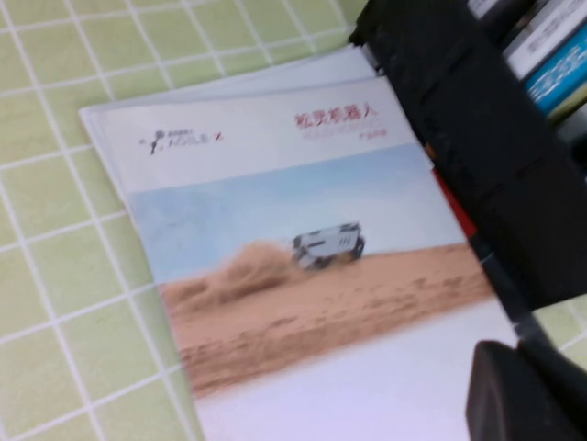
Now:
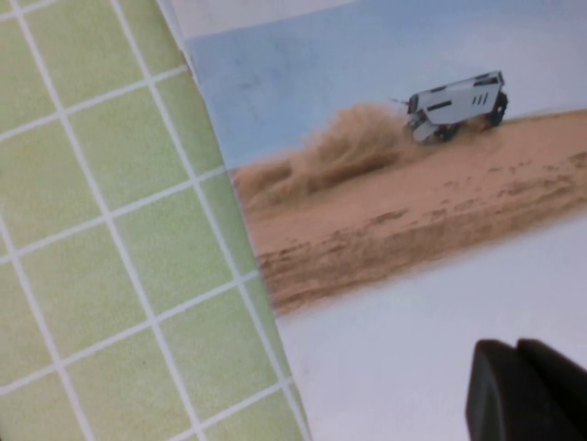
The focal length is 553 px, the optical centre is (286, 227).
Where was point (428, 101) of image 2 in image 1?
[308, 240]
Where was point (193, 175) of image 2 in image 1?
[127, 290]
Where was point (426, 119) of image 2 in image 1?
[307, 253]
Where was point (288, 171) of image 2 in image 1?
[204, 286]
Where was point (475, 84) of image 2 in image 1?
[341, 230]
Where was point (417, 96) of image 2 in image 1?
[300, 236]
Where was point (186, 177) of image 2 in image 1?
[122, 291]
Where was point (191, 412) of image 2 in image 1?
out of view
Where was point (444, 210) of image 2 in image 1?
[324, 318]
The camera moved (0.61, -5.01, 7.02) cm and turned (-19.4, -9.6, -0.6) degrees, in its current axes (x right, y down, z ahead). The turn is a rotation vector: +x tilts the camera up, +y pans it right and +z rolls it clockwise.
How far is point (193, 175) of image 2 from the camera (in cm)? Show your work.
Match in image 1: (127, 290)
Lens distortion: small
Without the rotation = (127, 290) rotated by (19.4, 9.6, 0.6) degrees = (223, 100)
Parallax in y = 100 - 175 = -75 px
Pixels from centre = 100 - 227 = -127 px
Depth = (focal length * move down - pixels from centre * move ahead) / parallax = (553 * (-5.01) - (-127) * 7.02) / (-75) = (-2770.53 - (-891.54)) / (-75) = -1878.99 / (-75) = 25.1 cm
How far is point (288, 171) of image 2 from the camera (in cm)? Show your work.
Match in image 1: (204, 286)
Lens distortion: small
Without the rotation = (204, 286) rotated by (19.4, 9.6, 0.6) degrees = (298, 96)
Parallax in y = 96 - 171 = -75 px
Pixels from centre = 96 - 227 = -131 px
Depth = (focal length * move down - pixels from centre * move ahead) / parallax = (553 * (-5.01) - (-131) * 7.02) / (-75) = (-2770.53 - (-919.62)) / (-75) = -1850.91 / (-75) = 24.7 cm
